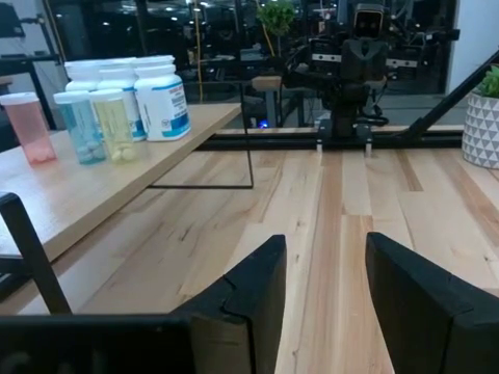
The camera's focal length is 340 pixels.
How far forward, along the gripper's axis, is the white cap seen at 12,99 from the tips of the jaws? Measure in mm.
~197 mm
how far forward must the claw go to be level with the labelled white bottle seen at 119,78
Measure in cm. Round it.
~27 cm
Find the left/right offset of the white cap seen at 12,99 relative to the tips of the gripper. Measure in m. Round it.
0.25 m left
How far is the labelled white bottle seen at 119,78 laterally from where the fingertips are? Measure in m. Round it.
0.19 m left
